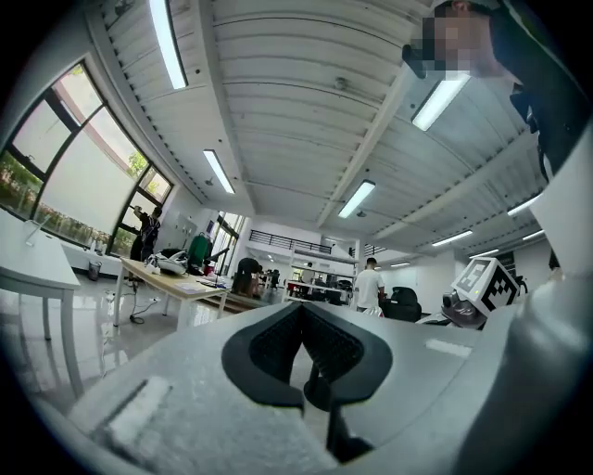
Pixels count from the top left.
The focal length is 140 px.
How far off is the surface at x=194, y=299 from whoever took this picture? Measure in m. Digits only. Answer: 0.935
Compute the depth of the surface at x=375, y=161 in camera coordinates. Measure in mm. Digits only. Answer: 1805
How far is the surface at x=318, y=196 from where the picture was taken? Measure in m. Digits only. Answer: 2.912
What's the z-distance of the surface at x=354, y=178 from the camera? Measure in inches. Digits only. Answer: 88.1
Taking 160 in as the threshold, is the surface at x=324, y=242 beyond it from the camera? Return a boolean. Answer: True
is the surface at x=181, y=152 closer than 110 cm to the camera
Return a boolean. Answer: False
